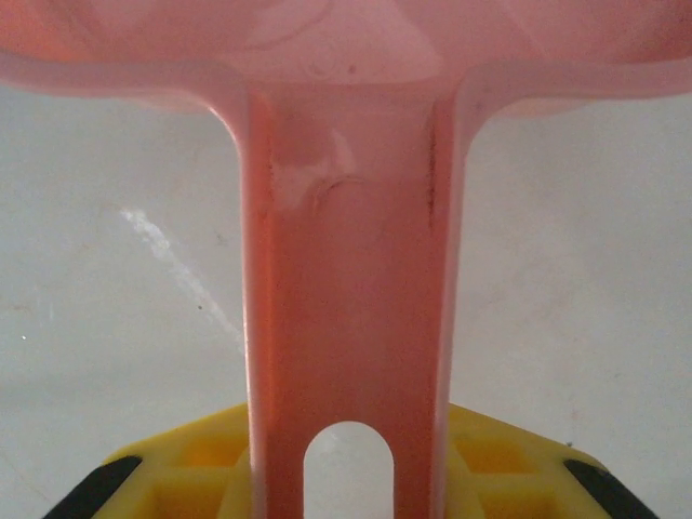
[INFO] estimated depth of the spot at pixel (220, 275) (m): 0.155
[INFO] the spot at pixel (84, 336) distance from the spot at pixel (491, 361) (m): 0.155
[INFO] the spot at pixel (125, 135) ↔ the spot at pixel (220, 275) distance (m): 0.058
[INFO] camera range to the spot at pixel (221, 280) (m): 0.155
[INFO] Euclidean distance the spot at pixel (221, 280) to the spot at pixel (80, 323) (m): 0.059
